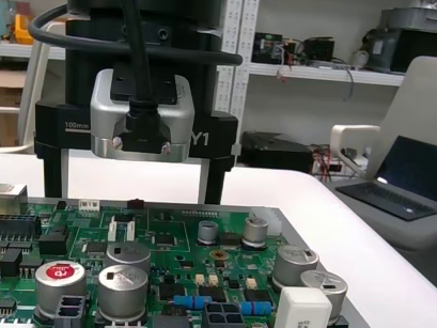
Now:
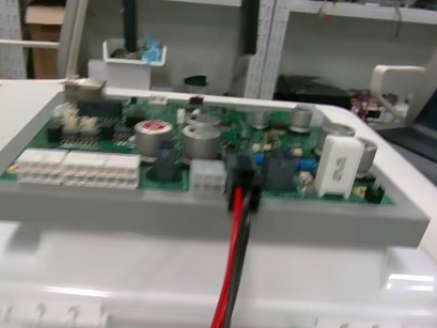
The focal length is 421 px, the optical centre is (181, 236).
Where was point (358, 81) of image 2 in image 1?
[318, 136]
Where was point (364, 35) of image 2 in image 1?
[321, 95]
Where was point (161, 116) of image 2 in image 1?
[90, 231]
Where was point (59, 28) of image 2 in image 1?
[21, 93]
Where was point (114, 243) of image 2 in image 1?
out of view
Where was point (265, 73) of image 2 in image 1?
hidden
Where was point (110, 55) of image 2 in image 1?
hidden
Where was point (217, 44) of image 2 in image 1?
hidden
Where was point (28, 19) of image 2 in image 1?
out of view
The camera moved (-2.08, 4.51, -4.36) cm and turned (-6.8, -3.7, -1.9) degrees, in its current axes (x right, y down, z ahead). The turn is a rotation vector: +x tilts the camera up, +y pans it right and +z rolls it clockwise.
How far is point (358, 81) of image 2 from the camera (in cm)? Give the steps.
In image 1: (318, 136)
Lens distortion: small
Corrected for the turn = (318, 136) rotated by (6.8, 3.7, 1.9) degrees = (359, 84)
Parallax in y = 84 - 81 = 3 px, too small to triangulate
Depth by eye ≈ 278.7 cm
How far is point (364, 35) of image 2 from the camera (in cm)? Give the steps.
In image 1: (321, 95)
Lens distortion: small
Corrected for the turn = (321, 95) rotated by (6.8, 3.7, 1.9) degrees = (366, 38)
Parallax in y = 38 - 35 = 3 px, too small to triangulate
Depth by eye ≈ 262.6 cm
